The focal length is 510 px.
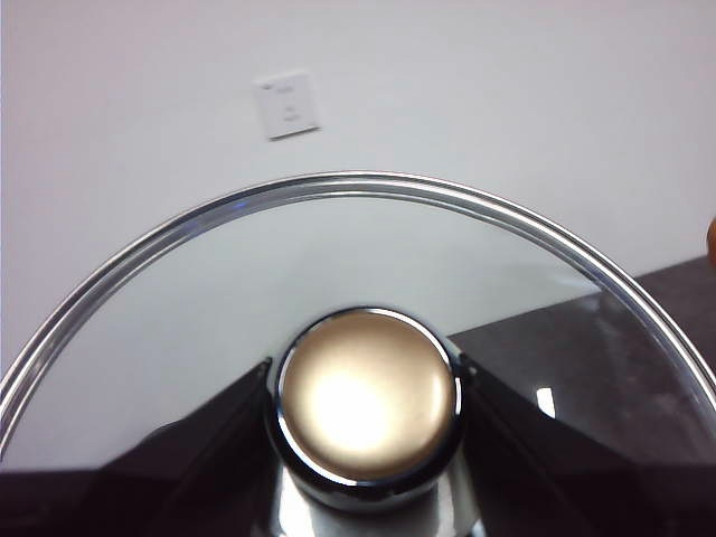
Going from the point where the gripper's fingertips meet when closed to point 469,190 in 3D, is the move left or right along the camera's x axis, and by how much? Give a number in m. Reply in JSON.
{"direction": "right", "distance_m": 0.039}

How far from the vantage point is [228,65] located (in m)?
0.73

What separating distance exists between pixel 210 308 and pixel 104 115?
0.31 meters

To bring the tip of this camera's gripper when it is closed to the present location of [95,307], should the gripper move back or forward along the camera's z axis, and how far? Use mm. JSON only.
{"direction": "forward", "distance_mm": 34}

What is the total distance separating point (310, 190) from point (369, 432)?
119 mm

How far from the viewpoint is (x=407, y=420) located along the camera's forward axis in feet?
0.32

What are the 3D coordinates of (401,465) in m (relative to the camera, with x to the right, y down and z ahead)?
(0.006, 0.036, 0.094)

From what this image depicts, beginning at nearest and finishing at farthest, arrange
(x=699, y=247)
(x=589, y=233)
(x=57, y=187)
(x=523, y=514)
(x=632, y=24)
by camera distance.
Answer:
(x=523, y=514) < (x=57, y=187) < (x=632, y=24) < (x=589, y=233) < (x=699, y=247)

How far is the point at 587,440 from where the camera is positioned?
0.09 meters

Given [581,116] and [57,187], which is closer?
[57,187]

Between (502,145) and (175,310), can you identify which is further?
(502,145)

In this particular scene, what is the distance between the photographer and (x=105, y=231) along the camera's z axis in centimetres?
76.9

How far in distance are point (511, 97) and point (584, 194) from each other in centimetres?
26.7

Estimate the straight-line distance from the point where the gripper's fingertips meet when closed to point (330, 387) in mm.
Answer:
32

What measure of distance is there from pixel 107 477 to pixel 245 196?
0.441 feet

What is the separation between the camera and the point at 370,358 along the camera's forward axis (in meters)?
0.10

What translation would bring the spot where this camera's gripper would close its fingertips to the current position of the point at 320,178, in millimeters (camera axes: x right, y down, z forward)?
(-17, -61, 58)

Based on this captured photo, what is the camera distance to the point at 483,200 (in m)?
0.19

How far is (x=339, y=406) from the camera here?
10.0 centimetres

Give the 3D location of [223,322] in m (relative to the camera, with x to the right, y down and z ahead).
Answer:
(-0.221, 0.082, 0.785)

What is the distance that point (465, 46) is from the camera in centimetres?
81.1

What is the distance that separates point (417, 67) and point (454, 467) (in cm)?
78.1

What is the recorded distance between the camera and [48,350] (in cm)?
15.8

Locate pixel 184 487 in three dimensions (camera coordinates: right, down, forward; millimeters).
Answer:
(-27, 33, 77)

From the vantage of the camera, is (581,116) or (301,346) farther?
(581,116)

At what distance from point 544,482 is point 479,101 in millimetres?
854

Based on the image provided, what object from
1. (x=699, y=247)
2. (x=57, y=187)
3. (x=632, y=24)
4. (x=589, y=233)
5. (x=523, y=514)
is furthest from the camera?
(x=699, y=247)
